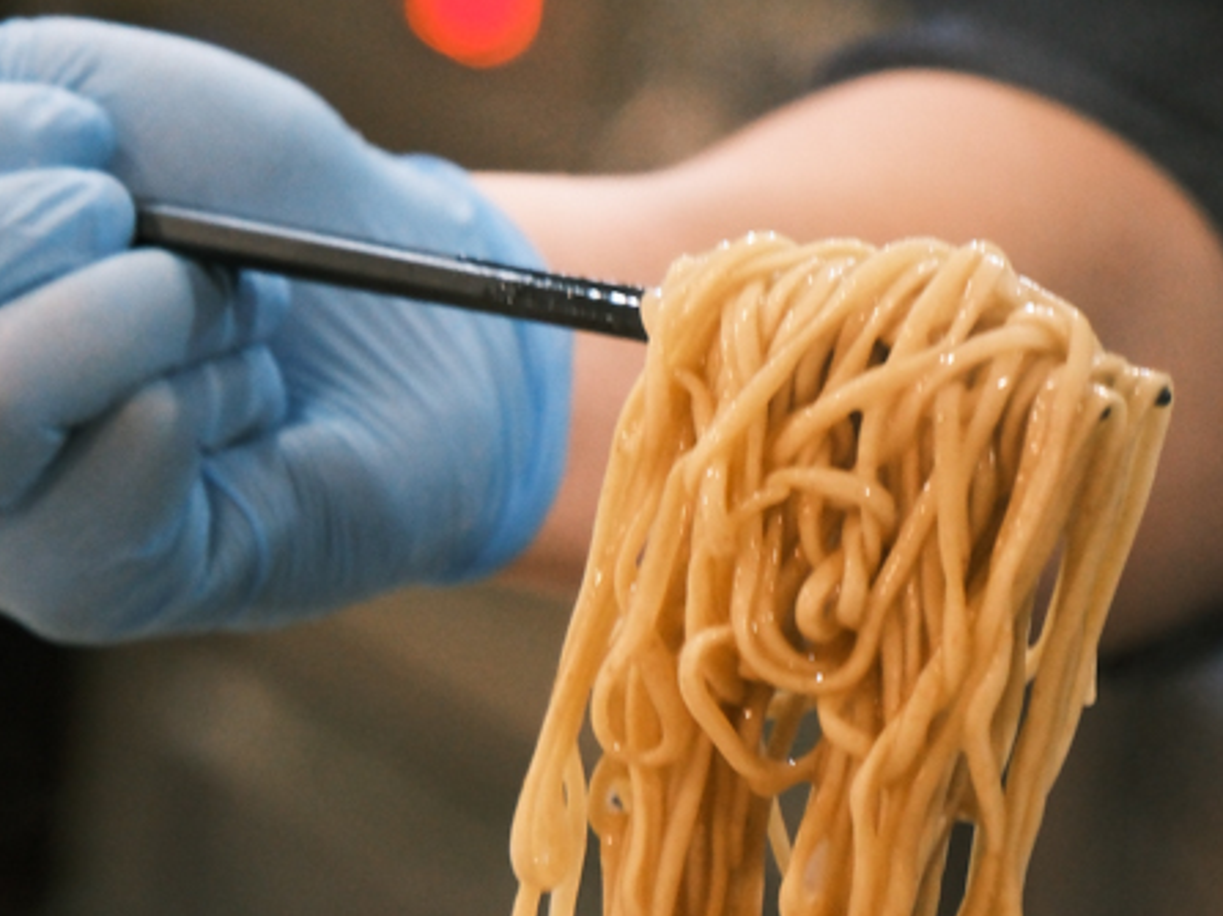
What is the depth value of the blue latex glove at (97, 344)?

67.6 cm

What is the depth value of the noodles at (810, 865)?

60.2 cm

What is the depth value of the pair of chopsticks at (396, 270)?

61.7 cm

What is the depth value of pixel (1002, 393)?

58.1 cm

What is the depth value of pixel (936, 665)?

58.1 cm

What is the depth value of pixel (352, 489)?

74.6 cm

